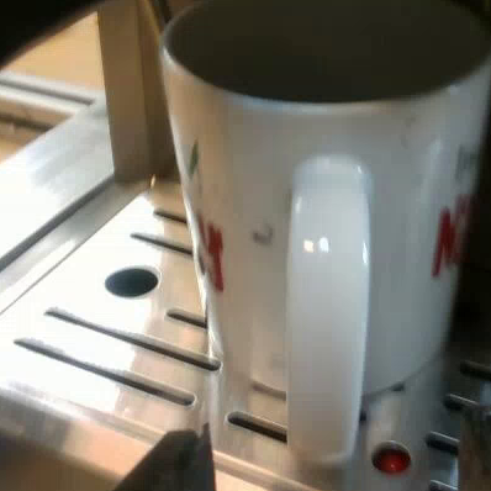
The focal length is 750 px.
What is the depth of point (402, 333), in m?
0.218
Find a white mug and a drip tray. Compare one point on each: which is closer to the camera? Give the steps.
White mug: at (327, 114), depth: about 16.4 cm
Drip tray: at (96, 365), depth: about 24.0 cm
Compare the depths: 16.4 < 24.0
Answer: white mug
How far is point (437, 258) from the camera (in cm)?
20.6
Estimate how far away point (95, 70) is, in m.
0.528
